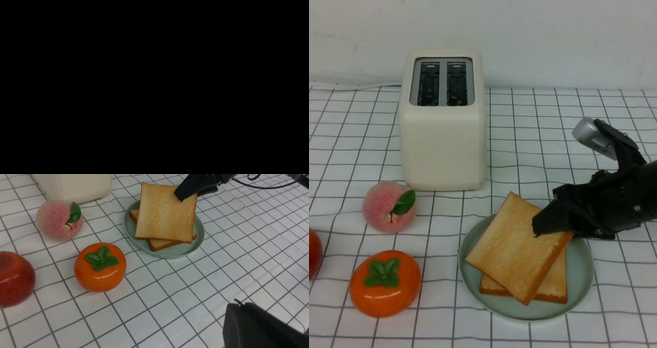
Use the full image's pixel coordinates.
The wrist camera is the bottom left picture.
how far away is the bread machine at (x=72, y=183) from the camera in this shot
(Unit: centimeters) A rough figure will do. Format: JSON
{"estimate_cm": 42}
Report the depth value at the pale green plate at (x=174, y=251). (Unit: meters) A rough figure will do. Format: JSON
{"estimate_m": 0.48}
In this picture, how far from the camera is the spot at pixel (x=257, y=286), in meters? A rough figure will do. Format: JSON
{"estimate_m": 0.48}
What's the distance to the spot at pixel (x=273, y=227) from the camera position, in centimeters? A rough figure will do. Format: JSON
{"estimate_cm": 64}
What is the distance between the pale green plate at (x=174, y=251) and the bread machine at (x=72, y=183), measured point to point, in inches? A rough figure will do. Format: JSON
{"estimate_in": 10}
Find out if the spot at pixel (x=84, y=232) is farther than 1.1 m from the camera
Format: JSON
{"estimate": false}
